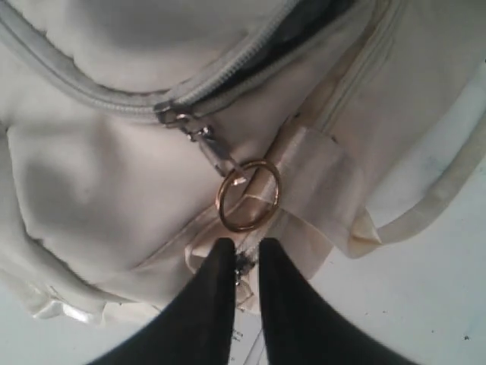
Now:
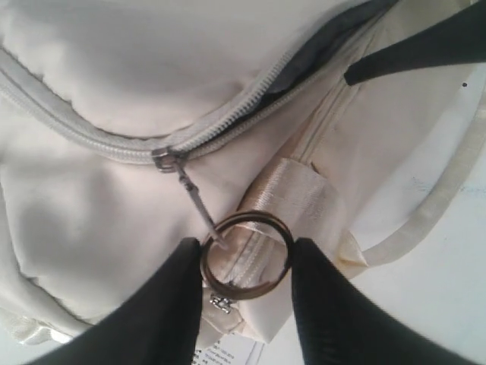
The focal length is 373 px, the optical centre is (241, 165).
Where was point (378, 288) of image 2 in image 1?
[390, 268]
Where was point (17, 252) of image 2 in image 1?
[23, 212]
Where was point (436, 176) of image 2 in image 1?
[452, 154]
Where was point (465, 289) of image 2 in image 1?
[479, 269]
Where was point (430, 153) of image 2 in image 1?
[446, 132]
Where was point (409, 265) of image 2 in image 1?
[422, 244]
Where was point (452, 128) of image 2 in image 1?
[470, 106]
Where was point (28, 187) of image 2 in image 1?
[34, 148]
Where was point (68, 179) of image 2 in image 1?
[75, 139]
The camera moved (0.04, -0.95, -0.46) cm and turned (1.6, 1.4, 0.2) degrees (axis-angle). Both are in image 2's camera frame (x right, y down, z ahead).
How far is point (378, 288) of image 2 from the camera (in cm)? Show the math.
Same point in image 1: (390, 268)
Lens distortion: small
Without the rotation = (390, 268) rotated by (-1.6, -1.4, -0.2) degrees = (381, 278)
Parallax in y = 278 - 288 = -10 px
Pixels from centre = 278 - 165 = 113 px
Depth = (focal length * move down - pixels from centre * move ahead) / parallax = (373 * (-0.95) - 113 * (-0.46)) / (-10) = (-354.35 - (-51.98)) / (-10) = -302.37 / (-10) = 30.2 cm
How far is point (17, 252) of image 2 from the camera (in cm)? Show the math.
Same point in image 1: (23, 212)
Lens distortion: small
Without the rotation = (23, 212) rotated by (-1.6, -1.4, -0.2) degrees = (10, 224)
Parallax in y = 224 - 252 = -28 px
Pixels from centre = 224 - 165 = 59 px
Depth = (focal length * move down - pixels from centre * move ahead) / parallax = (373 * (-0.95) - 59 * (-0.46)) / (-28) = (-354.35 - (-27.14)) / (-28) = -327.21 / (-28) = 11.7 cm
